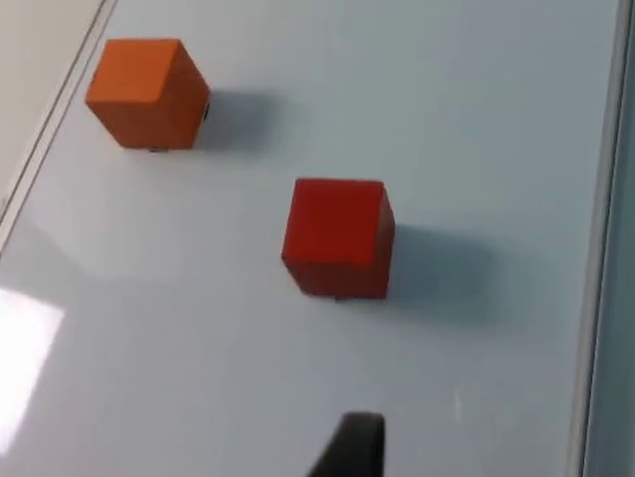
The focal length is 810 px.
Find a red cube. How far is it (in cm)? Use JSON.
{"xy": [339, 238], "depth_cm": 42.8}
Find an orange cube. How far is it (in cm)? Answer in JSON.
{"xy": [148, 94], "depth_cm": 49.3}
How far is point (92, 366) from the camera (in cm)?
47.5
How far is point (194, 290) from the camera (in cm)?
48.7
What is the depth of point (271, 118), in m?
0.539
